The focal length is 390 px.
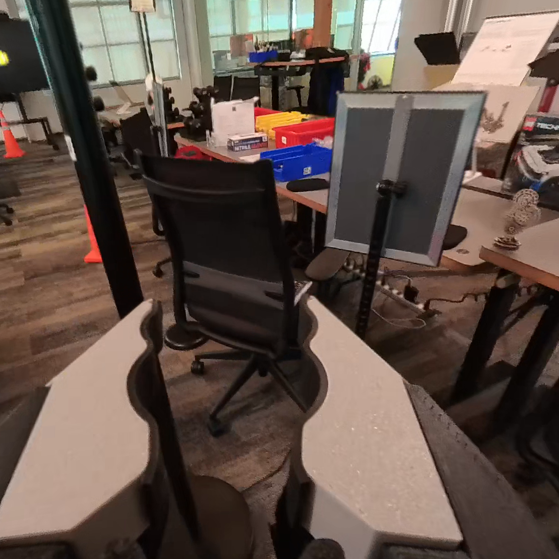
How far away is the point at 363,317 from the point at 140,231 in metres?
2.940

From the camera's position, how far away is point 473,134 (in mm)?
747

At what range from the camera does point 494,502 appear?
0.067 m

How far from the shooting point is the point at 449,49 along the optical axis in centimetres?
319.7

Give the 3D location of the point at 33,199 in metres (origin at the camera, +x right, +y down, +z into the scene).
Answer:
(-2.886, -0.886, 4.425)

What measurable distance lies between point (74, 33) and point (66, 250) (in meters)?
3.067

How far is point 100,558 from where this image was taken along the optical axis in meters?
0.056

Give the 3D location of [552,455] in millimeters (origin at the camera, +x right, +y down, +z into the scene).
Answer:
(655, 445, 993)

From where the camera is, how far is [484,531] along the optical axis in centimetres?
6.1

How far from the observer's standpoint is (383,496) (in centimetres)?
6.5

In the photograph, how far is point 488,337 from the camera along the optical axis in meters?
1.548

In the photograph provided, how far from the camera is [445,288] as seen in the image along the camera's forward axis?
2538 millimetres

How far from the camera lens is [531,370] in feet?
4.650

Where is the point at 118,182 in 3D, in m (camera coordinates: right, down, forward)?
(-2.075, -1.162, 4.960)
